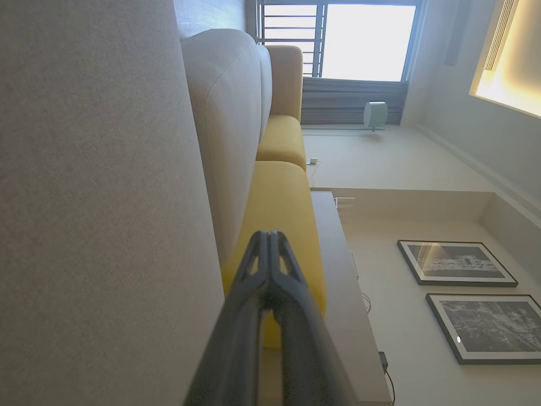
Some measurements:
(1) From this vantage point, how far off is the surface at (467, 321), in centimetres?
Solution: It's 144.5 cm away.
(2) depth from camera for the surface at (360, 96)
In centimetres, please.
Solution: Looks like 374.7 cm.
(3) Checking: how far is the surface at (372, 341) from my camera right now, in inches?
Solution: About 41.3 in.
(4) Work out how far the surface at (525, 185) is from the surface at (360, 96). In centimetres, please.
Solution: Somewhere around 223.0 cm.
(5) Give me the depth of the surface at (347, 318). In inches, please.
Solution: 45.2 in from the camera.
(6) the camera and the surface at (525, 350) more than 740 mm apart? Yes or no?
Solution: Yes.
